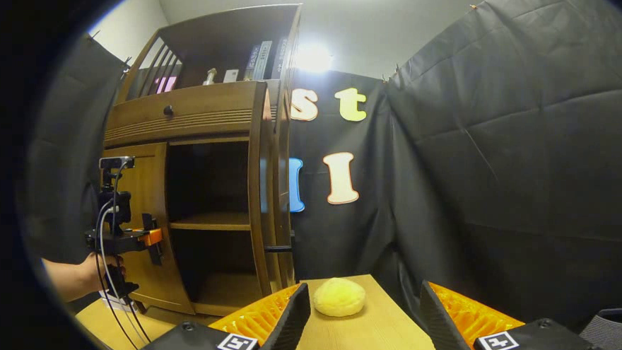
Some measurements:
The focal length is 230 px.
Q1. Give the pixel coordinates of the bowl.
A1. Not found.

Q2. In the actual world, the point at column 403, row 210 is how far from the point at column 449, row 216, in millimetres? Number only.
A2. 305

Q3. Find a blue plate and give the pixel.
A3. Blue plate not found.

